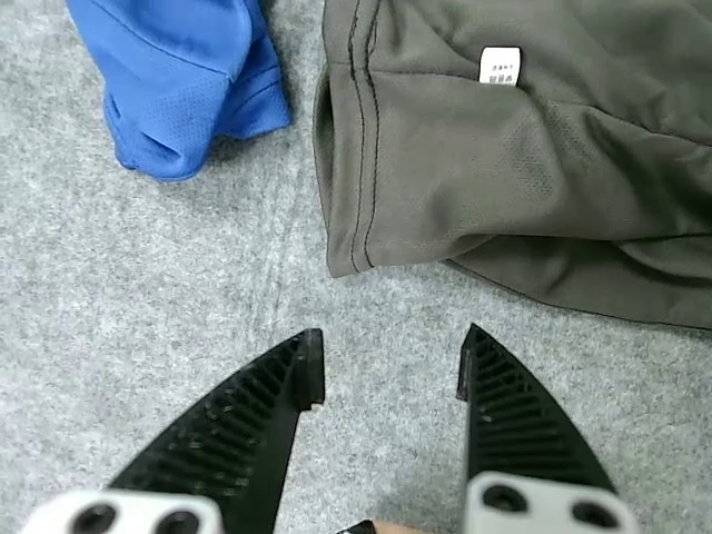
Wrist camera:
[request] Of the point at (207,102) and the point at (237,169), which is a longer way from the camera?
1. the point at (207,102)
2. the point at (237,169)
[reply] 2
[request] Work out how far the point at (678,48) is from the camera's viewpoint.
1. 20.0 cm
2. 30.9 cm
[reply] 1
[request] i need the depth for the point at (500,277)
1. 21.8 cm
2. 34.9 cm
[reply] 1
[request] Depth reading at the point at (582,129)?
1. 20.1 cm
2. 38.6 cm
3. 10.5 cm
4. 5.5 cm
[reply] 1
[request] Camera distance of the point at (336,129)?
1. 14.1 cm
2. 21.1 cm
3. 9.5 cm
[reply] 2
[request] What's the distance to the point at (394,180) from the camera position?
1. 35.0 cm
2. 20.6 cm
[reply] 2
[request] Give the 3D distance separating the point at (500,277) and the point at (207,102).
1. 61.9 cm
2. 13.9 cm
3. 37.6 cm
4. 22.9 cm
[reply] 2
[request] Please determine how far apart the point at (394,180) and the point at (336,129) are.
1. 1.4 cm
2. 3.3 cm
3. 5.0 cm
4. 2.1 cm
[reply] 2
